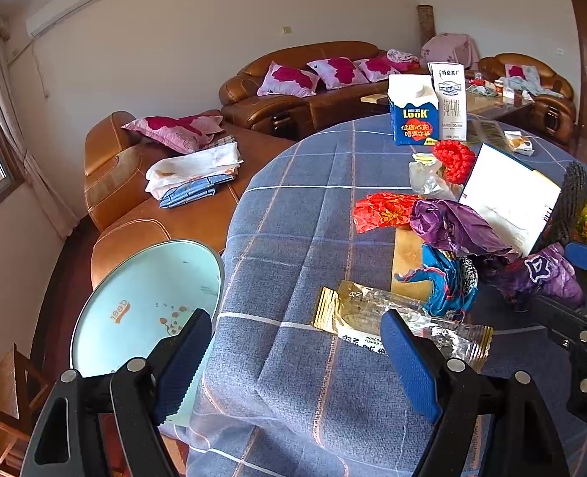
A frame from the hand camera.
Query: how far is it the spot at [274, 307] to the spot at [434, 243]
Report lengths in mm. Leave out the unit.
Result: 112
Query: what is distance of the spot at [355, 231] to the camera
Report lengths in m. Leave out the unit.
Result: 0.235
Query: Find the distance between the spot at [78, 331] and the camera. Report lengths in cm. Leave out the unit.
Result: 22.0
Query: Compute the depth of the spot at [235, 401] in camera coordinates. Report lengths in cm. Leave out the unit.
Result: 15.3
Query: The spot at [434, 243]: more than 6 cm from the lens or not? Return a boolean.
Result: true
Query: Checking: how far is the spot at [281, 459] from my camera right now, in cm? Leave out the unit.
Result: 16.3
